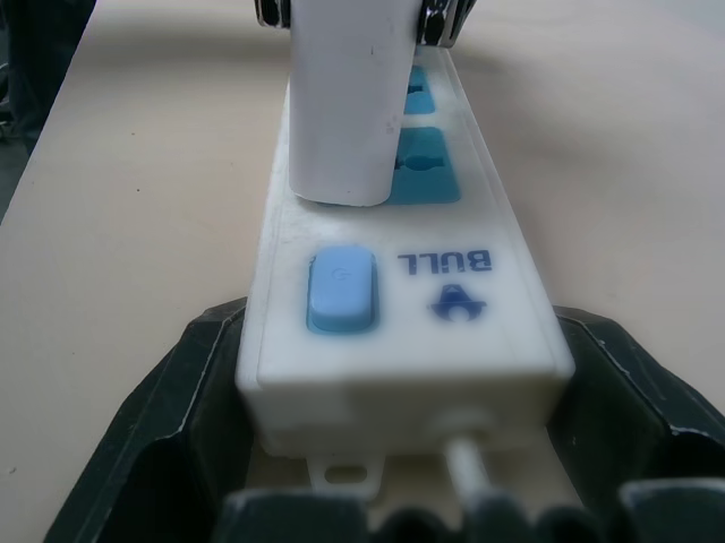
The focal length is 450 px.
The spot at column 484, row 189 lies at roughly 0.100 m from the camera.
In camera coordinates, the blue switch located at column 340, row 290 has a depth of 0.077 m.
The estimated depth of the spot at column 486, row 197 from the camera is 0.098 m.
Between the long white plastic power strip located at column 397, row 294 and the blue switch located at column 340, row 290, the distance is 0.011 m.
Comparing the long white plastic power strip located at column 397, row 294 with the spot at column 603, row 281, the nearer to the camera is the long white plastic power strip located at column 397, row 294.
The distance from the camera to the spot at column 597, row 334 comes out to 0.071 m.
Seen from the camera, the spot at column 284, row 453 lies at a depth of 0.083 m.
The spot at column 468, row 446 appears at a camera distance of 0.076 m.
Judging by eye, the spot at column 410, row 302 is 0.080 m from the camera.
